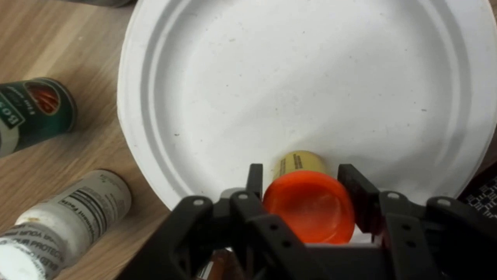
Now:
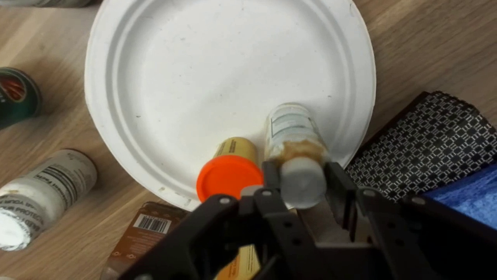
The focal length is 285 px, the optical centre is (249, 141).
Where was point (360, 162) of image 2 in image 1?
[472, 203]
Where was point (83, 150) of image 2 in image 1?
[118, 171]
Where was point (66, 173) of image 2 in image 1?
[96, 198]
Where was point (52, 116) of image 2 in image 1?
[86, 132]
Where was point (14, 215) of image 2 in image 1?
[28, 251]
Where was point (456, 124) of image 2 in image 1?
out of view
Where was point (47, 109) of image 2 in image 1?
[81, 125]
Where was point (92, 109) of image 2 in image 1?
[126, 124]
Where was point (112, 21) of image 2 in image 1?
[150, 20]
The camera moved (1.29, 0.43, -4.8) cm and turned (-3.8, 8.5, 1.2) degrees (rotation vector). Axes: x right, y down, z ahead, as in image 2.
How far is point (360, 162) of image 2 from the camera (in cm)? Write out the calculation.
Same point in image 1: (472, 203)
Lens distortion: small
Corrected for the turn = (472, 203) rotated by (3.8, -8.5, -1.2) degrees = (409, 175)
Shift in x = 409 − 360 = 49 px
Pixels from centre = 409 − 249 = 160 px
Depth = (focal length × move right − pixels from centre × move ahead) ÷ shift = (285 × 1.29 − 160 × (-4.8)) ÷ 49 = (367.65 − (-768)) ÷ 49 = 1135.65 ÷ 49 = 23.2 cm
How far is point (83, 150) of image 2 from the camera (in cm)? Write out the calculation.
Same point in image 1: (118, 171)
Lens distortion: small
Corrected for the turn = (118, 171) rotated by (3.8, -8.5, -1.2) degrees = (64, 157)
Shift in x = 64 − 83 = -19 px
Pixels from centre = 64 − 249 = -185 px
Depth = (focal length × move right − pixels from centre × move ahead) ÷ shift = (285 × 1.29 − (-185) × (-4.8)) ÷ (-19) = (367.65 − 888) ÷ (-19) = -520.35 ÷ (-19) = 27.4 cm
